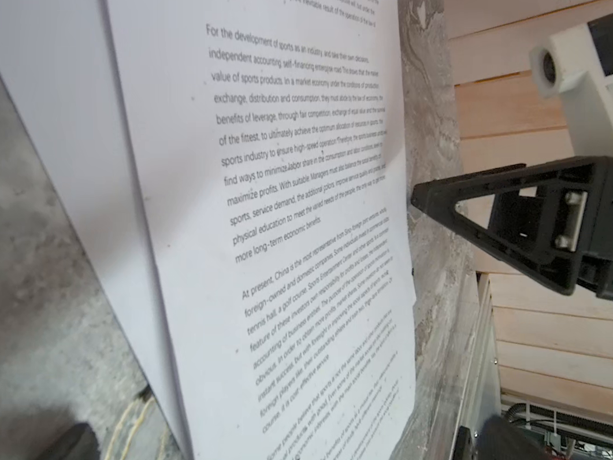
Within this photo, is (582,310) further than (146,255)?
Yes

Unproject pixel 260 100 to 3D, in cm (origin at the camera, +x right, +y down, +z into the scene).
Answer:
(-1.8, -4.6, 14.6)

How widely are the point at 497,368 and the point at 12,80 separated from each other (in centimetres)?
78.4

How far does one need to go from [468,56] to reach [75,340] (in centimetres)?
46.6

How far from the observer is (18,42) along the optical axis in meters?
0.079

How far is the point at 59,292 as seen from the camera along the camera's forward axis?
89mm

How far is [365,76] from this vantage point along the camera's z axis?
8.74 inches

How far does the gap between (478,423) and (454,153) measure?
35.9cm

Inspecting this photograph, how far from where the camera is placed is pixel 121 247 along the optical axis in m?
0.101

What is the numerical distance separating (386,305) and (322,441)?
94mm

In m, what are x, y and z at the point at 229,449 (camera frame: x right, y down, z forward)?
(-0.028, 0.073, 0.140)

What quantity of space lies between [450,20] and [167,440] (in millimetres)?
455

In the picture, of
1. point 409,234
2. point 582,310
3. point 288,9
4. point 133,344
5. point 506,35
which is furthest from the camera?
point 582,310

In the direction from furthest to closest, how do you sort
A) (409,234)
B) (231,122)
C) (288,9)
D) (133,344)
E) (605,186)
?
1. (409,234)
2. (605,186)
3. (288,9)
4. (231,122)
5. (133,344)

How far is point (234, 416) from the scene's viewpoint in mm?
142

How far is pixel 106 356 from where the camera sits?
0.099m

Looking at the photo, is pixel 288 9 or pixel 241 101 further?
pixel 288 9

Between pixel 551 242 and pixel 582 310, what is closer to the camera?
pixel 551 242

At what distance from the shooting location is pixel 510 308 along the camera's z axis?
63.4 cm

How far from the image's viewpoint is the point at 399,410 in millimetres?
289

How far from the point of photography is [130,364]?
10.6 centimetres

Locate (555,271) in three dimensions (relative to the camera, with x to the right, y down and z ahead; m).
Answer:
(0.129, 0.020, 0.211)
